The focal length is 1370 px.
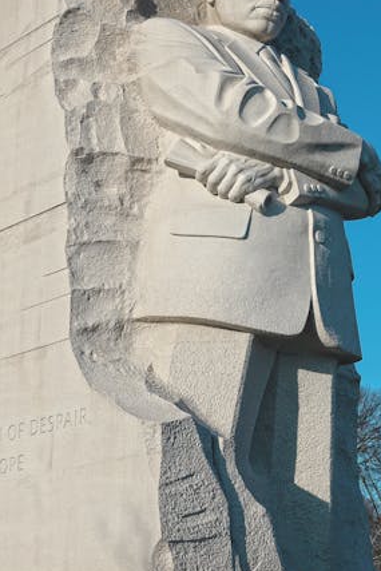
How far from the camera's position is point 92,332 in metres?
7.18

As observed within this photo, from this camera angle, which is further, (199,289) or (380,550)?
(380,550)

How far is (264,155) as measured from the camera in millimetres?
7229

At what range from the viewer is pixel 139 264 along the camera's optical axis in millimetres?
7367

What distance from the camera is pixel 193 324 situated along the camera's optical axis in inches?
279

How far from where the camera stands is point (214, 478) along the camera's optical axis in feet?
21.2

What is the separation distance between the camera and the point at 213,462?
6.59 metres

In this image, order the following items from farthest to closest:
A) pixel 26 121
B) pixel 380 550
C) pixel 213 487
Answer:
pixel 380 550 > pixel 26 121 > pixel 213 487

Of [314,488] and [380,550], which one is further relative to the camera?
[380,550]

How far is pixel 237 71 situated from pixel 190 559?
8.83ft

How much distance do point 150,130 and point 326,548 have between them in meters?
2.49

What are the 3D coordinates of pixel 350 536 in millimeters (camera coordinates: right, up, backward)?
(901, -1412, -7698)

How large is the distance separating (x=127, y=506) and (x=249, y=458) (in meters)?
1.05

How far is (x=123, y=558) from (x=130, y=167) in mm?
2213

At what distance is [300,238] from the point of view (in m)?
7.24

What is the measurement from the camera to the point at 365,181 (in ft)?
25.2

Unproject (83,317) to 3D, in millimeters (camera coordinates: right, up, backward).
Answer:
(-561, -168, -7174)

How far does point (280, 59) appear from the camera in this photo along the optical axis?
26.0 ft

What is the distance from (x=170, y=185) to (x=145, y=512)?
190cm

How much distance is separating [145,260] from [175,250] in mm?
289

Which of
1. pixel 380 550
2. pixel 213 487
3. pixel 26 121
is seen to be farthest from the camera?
pixel 380 550

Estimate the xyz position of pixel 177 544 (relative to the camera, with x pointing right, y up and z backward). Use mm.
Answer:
(-61, -1186, -6237)

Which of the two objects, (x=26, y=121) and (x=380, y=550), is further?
(x=380, y=550)
